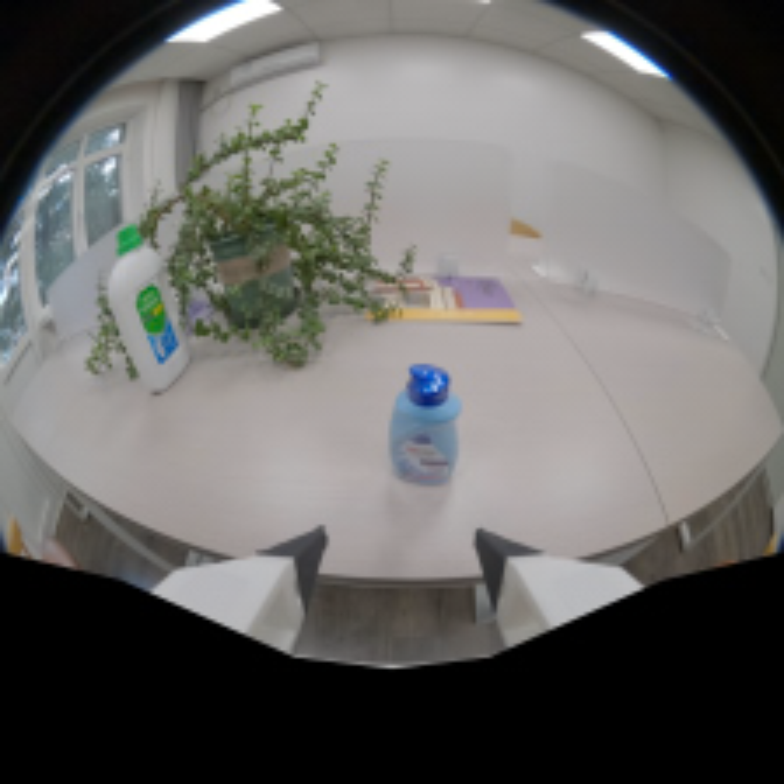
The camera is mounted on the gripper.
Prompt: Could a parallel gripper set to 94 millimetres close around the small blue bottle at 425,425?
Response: Yep

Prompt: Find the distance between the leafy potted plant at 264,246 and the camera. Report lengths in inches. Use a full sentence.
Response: The distance between the lens and the leafy potted plant at 264,246 is 14.7 inches.

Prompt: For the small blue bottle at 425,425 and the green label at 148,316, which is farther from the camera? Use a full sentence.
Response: Checking the small blue bottle at 425,425 against the green label at 148,316, the farther from the camera turns out to be the green label.

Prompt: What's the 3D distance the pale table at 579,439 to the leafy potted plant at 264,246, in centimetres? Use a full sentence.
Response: The segment joining the pale table at 579,439 and the leafy potted plant at 264,246 has a length of 47.0 centimetres.

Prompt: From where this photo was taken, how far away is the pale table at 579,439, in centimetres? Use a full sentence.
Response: Looking through the camera, the pale table at 579,439 is about 28.0 centimetres away.

